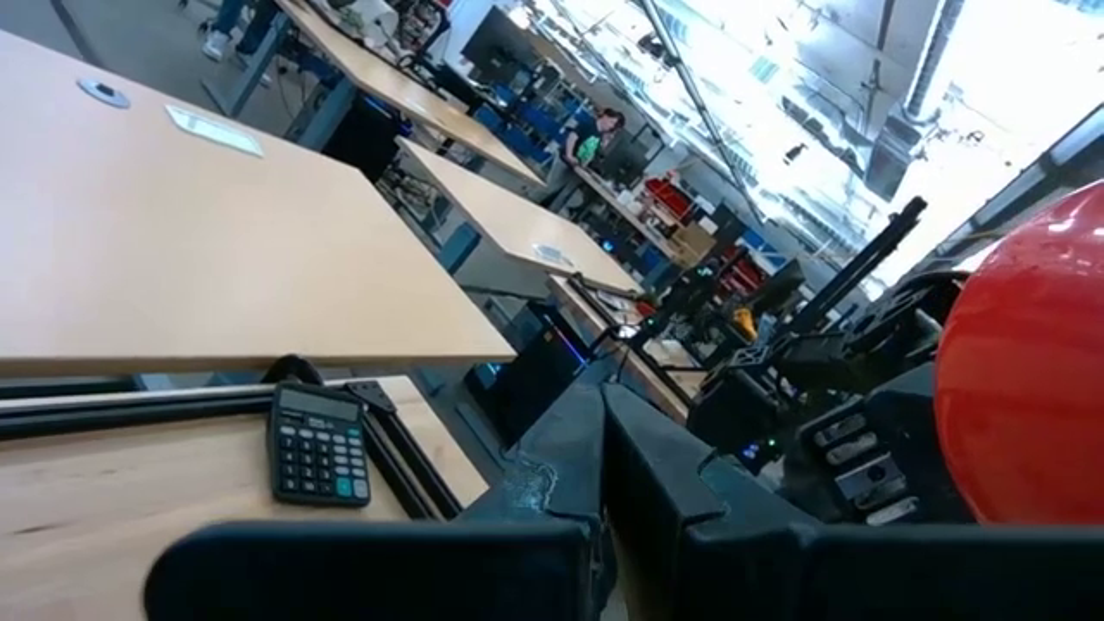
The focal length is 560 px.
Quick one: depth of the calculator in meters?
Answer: I'd say 0.675 metres.
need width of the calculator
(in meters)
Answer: It's about 0.116 metres across.
